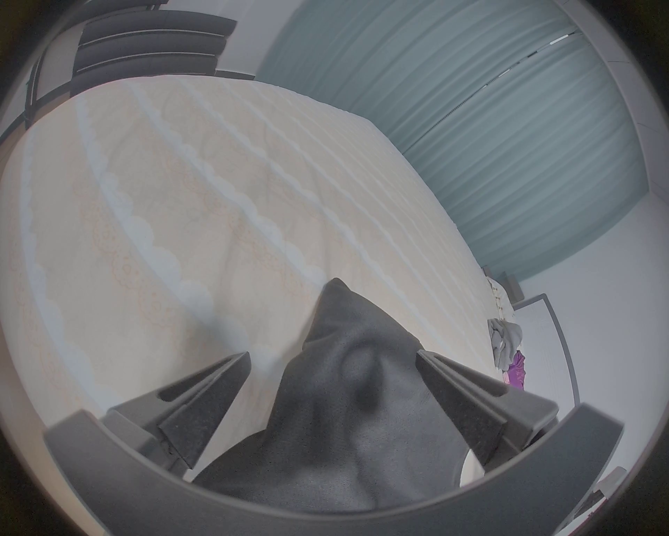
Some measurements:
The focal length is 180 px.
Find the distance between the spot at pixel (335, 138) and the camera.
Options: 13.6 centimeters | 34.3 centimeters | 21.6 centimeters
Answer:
34.3 centimeters
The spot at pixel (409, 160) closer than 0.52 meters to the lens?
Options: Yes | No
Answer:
No
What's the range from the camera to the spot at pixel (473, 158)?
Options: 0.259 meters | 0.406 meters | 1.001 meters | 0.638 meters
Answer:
1.001 meters
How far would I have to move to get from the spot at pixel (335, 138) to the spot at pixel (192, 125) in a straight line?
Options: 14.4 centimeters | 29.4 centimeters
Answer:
29.4 centimeters
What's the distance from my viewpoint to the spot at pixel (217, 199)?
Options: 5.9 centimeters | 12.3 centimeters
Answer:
12.3 centimeters
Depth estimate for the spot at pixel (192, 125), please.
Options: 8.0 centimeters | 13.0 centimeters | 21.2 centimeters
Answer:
13.0 centimeters
